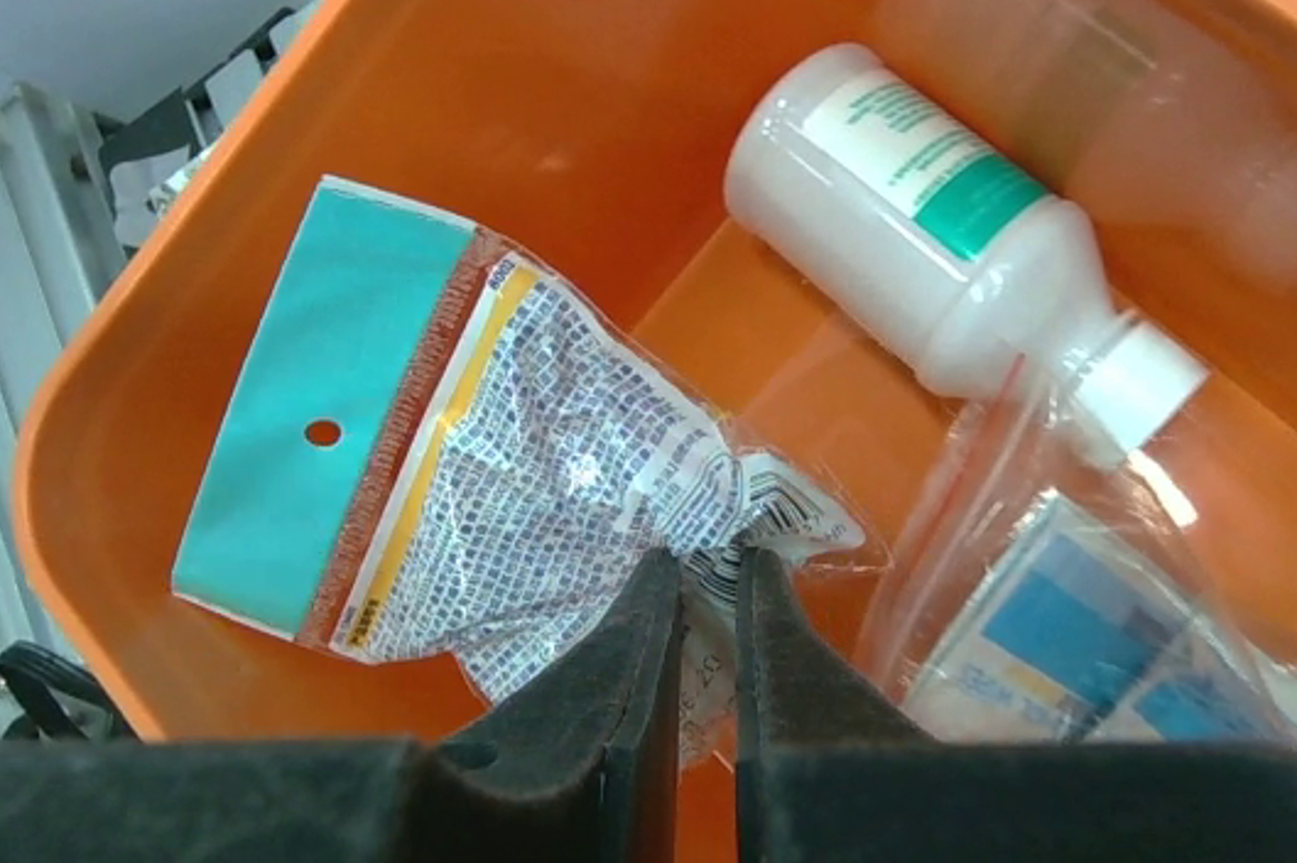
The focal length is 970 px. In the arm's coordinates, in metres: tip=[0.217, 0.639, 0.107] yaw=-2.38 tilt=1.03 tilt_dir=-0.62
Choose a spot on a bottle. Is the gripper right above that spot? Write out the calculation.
Bottle: at (964, 266)
Spot straight below the gripper: (717, 568)
Offset right in the image ≈ 0.037 m
Offset up in the image ≈ 0.055 m
Image right, in the arm's axes = (cos(yaw), sin(yaw)) = (cos(-2.38), sin(-2.38)) = (-0.724, -0.690)
Image up, in the arm's axes = (-sin(yaw), cos(yaw)) = (0.690, -0.724)
Move = offset right * image right + offset up * image up = 0.037 * (-0.724, -0.690) + 0.055 * (0.690, -0.724) = (0.011, -0.065) m
Goal = tip + move = (0.217, 0.639) + (0.011, -0.065) = (0.228, 0.574) m
Distance to move = sqrt(0.011^2 + (-0.065)^2) = 0.066 m
Lined up (within 0.02 m)? 0.066 >= 0.02, so no
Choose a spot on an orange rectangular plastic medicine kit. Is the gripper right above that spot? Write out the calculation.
Orange rectangular plastic medicine kit: at (557, 33)
Spot straight below the gripper: (717, 568)
Offset right in the image ≈ -0.023 m
Offset up in the image ≈ 0.086 m
Image right, in the arm's axes = (cos(yaw), sin(yaw)) = (cos(-2.38), sin(-2.38)) = (-0.724, -0.690)
Image up, in the arm's axes = (-sin(yaw), cos(yaw)) = (0.690, -0.724)
Move = offset right * image right + offset up * image up = -0.023 * (-0.724, -0.690) + 0.086 * (0.690, -0.724) = (0.076, -0.046) m
Goal = tip + move = (0.217, 0.639) + (0.076, -0.046) = (0.293, 0.593) m
Distance to move = sqrt(0.076^2 + (-0.046)^2) = 0.089 m
Lined up (within 0.02 m)? 0.089 >= 0.02, so no
